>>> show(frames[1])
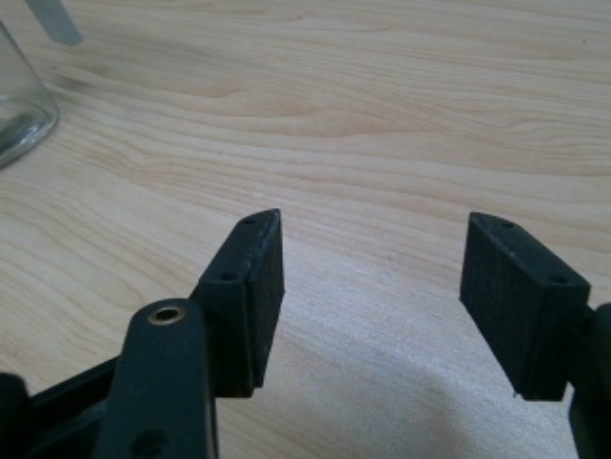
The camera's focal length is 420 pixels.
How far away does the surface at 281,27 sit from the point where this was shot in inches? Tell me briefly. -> It's 11.6 inches away.
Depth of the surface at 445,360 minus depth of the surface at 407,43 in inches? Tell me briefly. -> -5.2 inches, approximately.
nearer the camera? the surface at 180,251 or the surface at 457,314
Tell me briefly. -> Looks like the surface at 457,314.
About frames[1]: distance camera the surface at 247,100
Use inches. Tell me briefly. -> Somewhere near 9.4 inches.
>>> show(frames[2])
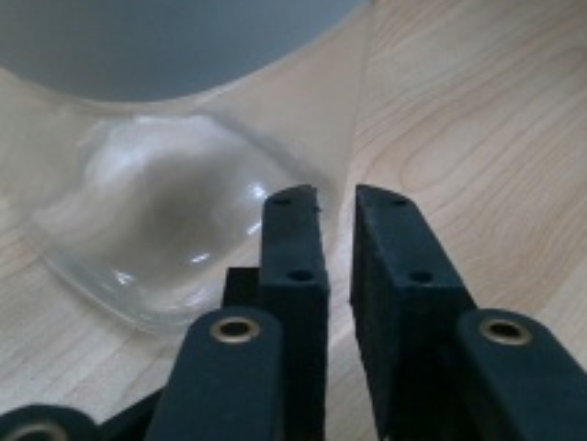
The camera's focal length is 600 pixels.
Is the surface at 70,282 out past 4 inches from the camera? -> Yes.
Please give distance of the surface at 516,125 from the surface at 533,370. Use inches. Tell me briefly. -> Close to 7.6 inches.
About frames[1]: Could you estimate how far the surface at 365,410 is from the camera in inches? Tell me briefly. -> Around 4.9 inches.
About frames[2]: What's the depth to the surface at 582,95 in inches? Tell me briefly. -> I'd estimate 10.1 inches.
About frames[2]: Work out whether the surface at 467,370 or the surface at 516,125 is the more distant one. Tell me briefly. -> Probably the surface at 516,125.
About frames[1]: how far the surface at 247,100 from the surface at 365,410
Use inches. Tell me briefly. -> ~7.1 inches
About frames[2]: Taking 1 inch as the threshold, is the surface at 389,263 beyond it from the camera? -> Yes.
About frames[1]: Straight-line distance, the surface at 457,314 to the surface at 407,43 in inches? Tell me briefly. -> Somewhere around 7.7 inches.
